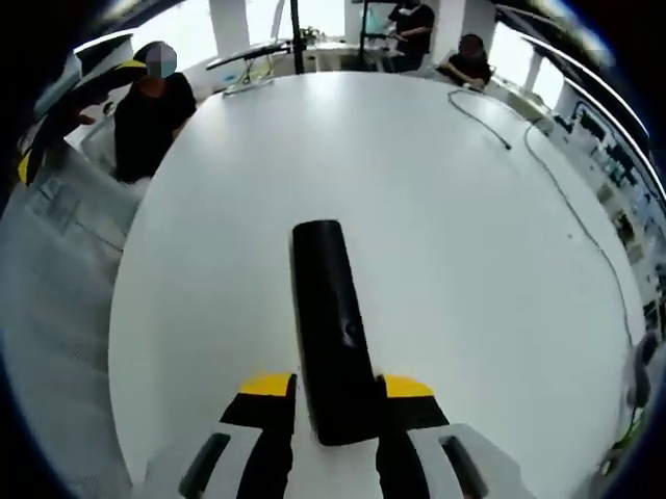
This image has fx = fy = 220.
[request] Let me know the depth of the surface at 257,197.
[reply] Looks like 196 millimeters.
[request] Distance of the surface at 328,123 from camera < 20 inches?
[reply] yes
